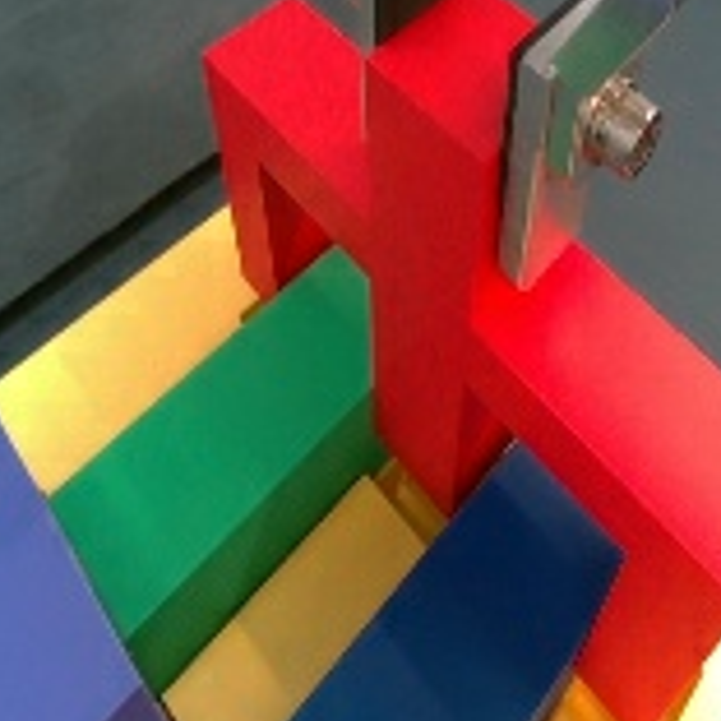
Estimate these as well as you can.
Please report the distance between the lens and the spot at (677, 459).
[A] 188 millimetres
[B] 130 millimetres
Answer: [B]
dist the spot at (580, 714) to the spot at (663, 598)?
[A] 86 millimetres
[B] 133 millimetres
[C] 56 millimetres
Answer: [A]
What's the z-distance of the spot at (709, 436) from the camera?
[A] 132 millimetres
[B] 245 millimetres
Answer: [A]
Could you estimate how far the spot at (436, 99) is from the camera?
[A] 218 millimetres
[B] 126 millimetres
[C] 73 millimetres
Answer: [B]
Tell me which of the spot at (663, 598) and the spot at (580, 714) is more distant from the lens.
[A] the spot at (580, 714)
[B] the spot at (663, 598)
Answer: [A]
So how far away from us is the spot at (640, 450) in this picture?
[A] 131 millimetres
[B] 60 millimetres
Answer: [A]
